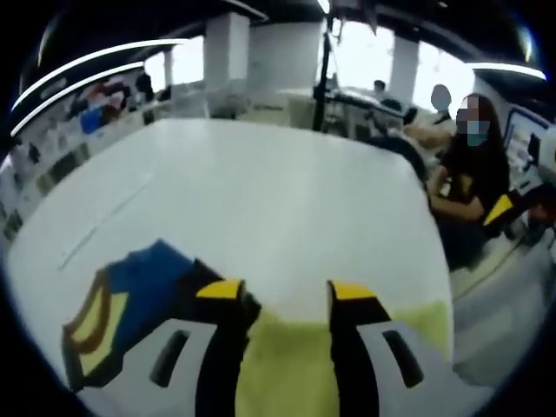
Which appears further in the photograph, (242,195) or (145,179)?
(145,179)

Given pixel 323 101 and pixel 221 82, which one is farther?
pixel 221 82

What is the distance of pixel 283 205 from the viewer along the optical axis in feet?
0.92

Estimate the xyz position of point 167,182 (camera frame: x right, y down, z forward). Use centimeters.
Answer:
(-23.5, -4.2, 31.7)

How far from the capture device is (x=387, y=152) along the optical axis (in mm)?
505

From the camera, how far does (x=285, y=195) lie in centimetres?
30.1

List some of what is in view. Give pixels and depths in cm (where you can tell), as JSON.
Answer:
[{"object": "table", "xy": [261, 191], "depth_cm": 30.6}, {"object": "seated person", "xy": [469, 182]}]

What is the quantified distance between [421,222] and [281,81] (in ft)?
14.84

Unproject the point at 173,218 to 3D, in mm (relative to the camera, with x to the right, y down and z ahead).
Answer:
(-168, 22, 244)

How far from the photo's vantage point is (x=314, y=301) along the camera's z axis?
16.7cm

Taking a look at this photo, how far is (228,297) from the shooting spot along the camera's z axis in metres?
0.09

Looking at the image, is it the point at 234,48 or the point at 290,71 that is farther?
the point at 290,71

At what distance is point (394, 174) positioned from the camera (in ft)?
1.29

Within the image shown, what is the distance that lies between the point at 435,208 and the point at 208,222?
2.435ft

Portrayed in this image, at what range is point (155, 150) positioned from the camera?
0.45 meters

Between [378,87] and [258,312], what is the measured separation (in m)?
3.48

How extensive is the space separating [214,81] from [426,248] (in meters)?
4.40

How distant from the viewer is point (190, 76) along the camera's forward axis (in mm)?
3336
